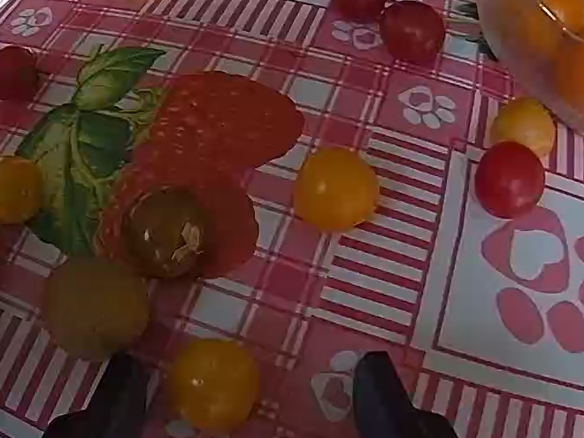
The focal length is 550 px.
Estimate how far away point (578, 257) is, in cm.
13.7
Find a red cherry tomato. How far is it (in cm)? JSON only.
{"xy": [508, 184], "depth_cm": 13.3}
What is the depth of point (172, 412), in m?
0.123
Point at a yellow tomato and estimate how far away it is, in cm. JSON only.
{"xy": [336, 188], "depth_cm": 13.3}
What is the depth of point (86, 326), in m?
0.116
